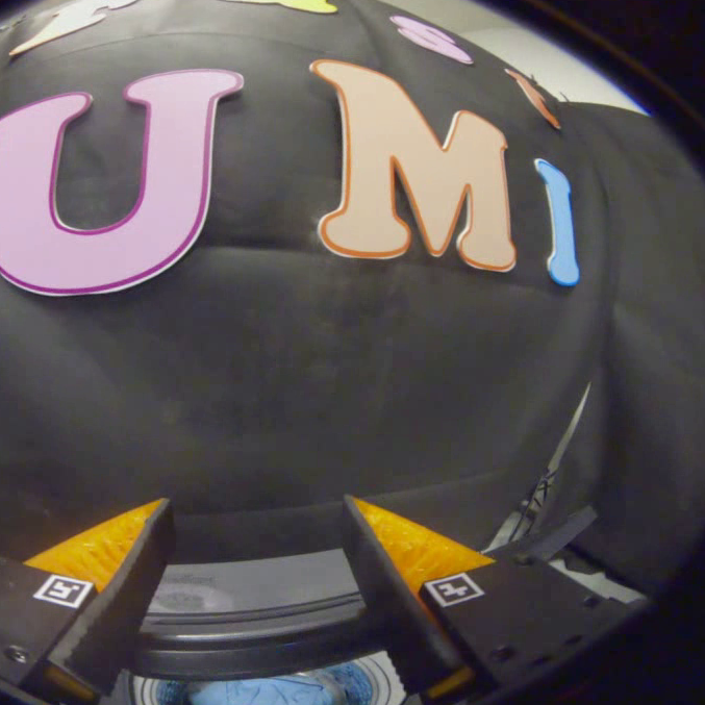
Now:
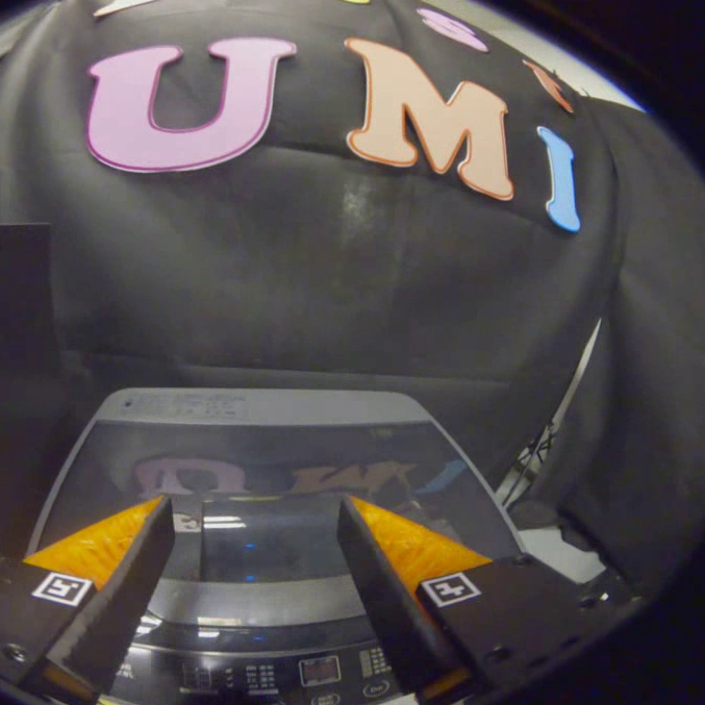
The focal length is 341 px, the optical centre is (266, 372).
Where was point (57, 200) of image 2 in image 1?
out of view
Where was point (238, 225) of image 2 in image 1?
[184, 361]
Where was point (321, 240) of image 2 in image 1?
[288, 368]
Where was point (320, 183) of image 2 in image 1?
[282, 295]
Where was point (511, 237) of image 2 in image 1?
[509, 315]
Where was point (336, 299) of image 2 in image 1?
[313, 435]
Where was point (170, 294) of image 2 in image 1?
[114, 447]
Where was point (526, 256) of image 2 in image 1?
[522, 336]
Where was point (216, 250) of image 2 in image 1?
[160, 394]
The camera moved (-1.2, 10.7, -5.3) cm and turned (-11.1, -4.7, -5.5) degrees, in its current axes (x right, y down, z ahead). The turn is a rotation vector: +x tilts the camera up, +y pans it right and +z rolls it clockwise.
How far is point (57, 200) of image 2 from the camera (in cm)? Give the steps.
Same point in image 1: out of view, so can't triangulate
Depth by eye ≈ 28.3 cm
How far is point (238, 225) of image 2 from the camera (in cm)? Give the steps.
Same point in image 1: (184, 361)
Lens distortion: too large to triangulate
Depth by eye ≈ 32.6 cm
